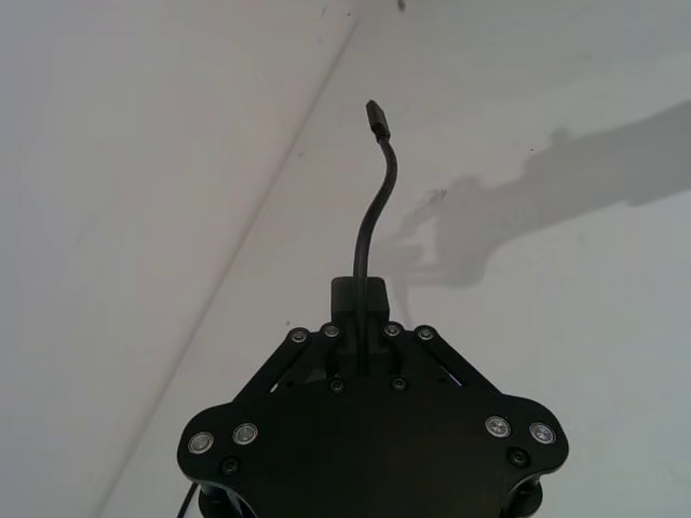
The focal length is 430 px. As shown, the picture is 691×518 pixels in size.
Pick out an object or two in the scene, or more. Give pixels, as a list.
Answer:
- thin black flexible data cable (371, 206)
- small black plug (374, 117)

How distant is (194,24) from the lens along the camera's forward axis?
1.195 ft

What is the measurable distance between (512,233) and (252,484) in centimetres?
25.8

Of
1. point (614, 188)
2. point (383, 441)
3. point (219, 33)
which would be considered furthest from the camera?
point (219, 33)

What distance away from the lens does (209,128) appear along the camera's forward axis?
394mm

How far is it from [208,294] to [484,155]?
284 mm

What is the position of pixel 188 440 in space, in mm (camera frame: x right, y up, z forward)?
(-35, -41, 92)

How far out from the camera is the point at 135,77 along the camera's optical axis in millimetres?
331

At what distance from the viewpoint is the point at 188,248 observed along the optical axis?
39.4 centimetres

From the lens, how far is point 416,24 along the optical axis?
0.491m

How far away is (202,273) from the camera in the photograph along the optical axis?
410 millimetres

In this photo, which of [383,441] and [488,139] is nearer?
[383,441]

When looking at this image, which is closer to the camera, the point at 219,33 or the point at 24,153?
the point at 24,153

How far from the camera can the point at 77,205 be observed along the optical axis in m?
0.311

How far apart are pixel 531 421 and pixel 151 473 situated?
1.141 feet

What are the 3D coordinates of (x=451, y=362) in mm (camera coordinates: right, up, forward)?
(31, -32, 126)

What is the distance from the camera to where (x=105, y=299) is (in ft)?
1.111

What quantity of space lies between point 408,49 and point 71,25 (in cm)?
32.4
